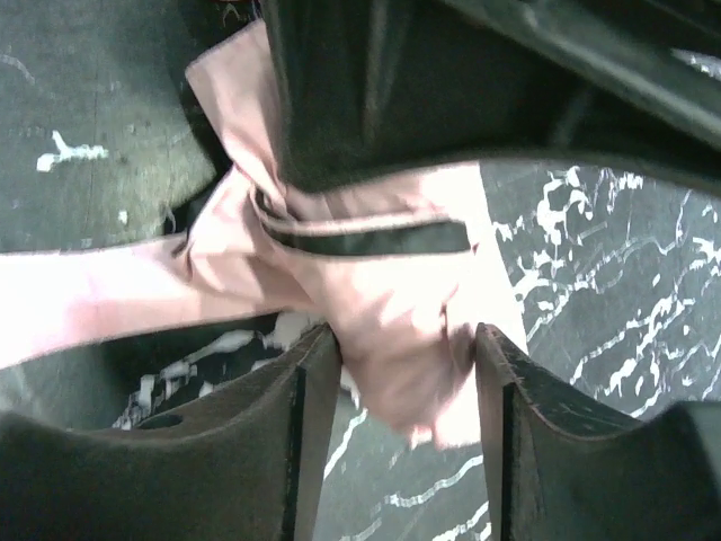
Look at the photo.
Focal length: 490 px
**What's the spacing between the jaw tips and the pink fabric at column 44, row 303?**
0.097 meters

